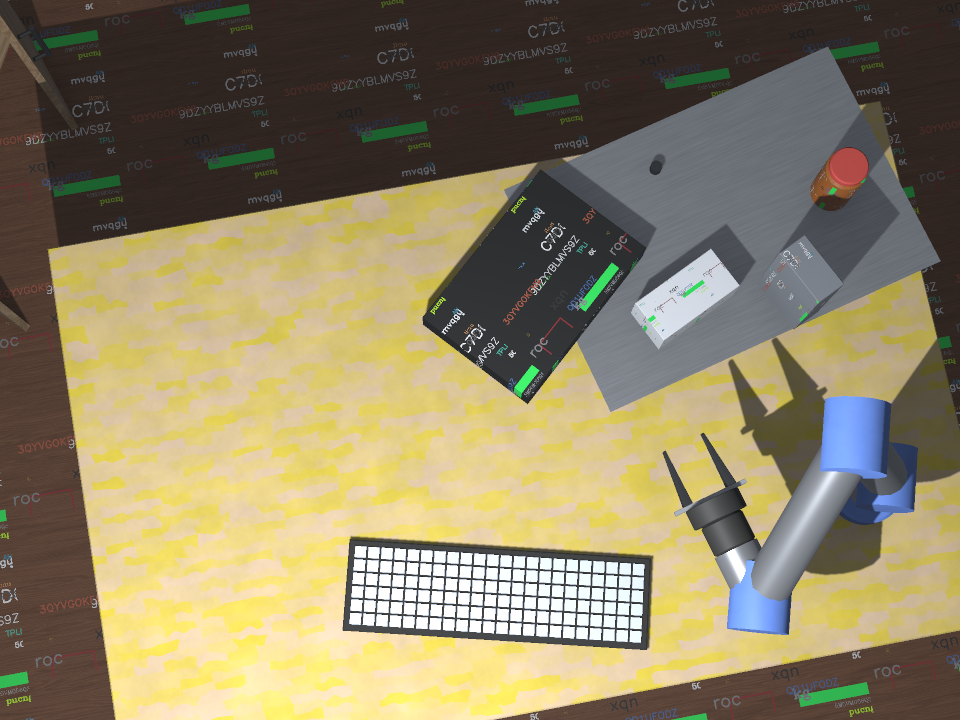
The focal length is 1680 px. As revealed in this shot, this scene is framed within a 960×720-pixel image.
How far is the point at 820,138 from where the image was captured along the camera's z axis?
8.376ft

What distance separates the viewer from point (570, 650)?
2.406 m

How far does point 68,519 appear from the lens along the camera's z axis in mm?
3316

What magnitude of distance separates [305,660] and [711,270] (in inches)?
31.85

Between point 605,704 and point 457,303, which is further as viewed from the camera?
point 605,704

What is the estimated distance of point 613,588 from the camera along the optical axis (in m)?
2.410

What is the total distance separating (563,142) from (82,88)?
1.000m

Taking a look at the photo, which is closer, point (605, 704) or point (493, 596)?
point (493, 596)

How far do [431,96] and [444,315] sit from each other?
1.151 metres

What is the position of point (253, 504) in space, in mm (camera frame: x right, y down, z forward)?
(-328, 209, 2442)

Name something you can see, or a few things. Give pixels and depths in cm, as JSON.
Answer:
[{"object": "keyboard", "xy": [497, 594], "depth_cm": 240.7}, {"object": "jar", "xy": [839, 179], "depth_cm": 239.8}]

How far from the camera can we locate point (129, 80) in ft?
11.441

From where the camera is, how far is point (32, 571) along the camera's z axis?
3.296 m

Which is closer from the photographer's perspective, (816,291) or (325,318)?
(816,291)

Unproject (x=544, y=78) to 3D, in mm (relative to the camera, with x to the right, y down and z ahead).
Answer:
(134, -584, 3495)

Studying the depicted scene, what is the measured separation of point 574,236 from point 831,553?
1.940ft

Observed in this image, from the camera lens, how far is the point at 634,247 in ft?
8.080

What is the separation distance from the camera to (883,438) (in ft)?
6.531
